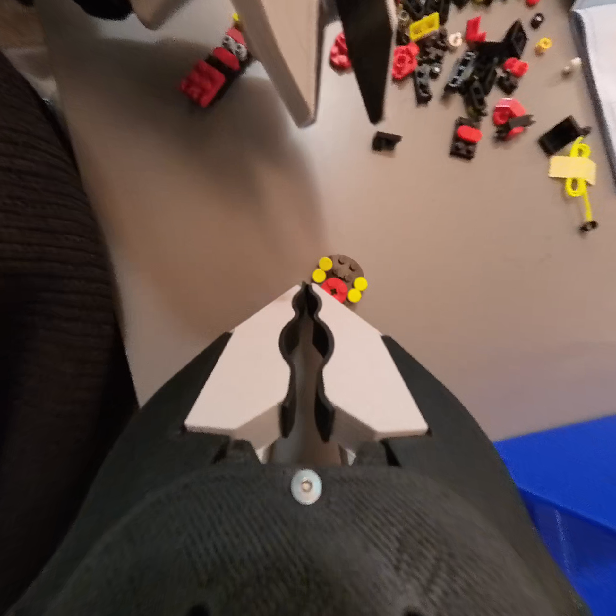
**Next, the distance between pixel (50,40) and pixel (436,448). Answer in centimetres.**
27.2 cm

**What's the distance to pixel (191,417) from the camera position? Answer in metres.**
0.066 m

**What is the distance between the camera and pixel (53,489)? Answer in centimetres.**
11.9 cm

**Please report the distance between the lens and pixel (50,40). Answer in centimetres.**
14.8 cm

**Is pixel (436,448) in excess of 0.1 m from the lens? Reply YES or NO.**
NO

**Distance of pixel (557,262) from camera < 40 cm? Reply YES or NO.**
YES

